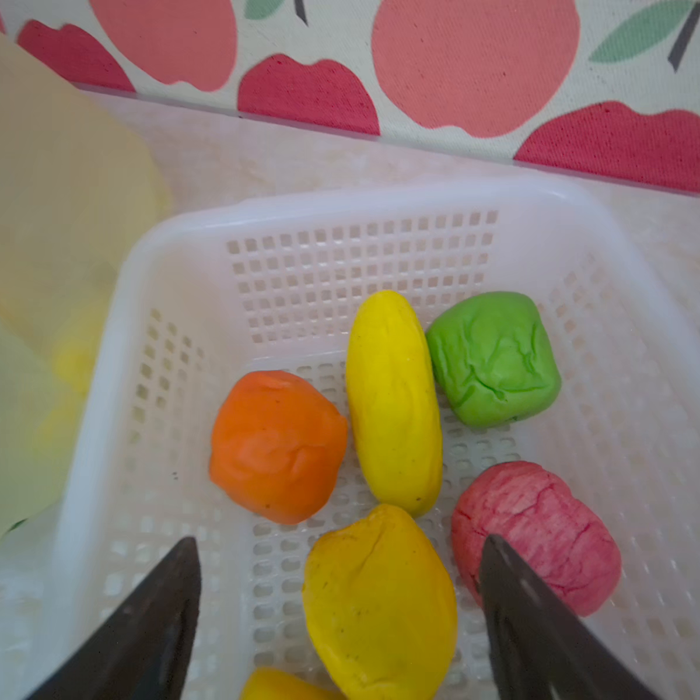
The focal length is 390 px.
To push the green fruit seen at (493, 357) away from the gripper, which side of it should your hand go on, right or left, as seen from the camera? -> left
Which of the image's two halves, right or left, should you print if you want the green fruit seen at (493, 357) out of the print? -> left
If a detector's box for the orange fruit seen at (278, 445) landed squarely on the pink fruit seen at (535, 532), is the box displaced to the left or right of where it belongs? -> right
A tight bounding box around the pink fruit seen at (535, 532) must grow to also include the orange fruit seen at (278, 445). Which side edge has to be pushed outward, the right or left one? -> left
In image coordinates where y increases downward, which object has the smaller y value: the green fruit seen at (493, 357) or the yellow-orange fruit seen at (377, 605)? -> the green fruit
